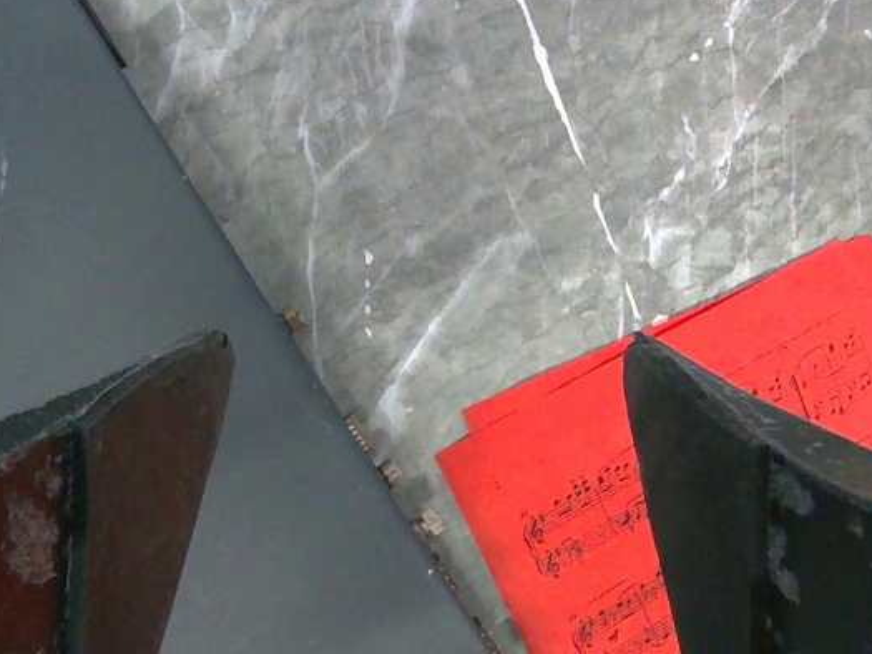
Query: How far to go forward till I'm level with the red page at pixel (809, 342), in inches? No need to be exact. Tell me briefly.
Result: Something like 4 inches.
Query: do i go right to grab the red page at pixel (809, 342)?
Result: Yes
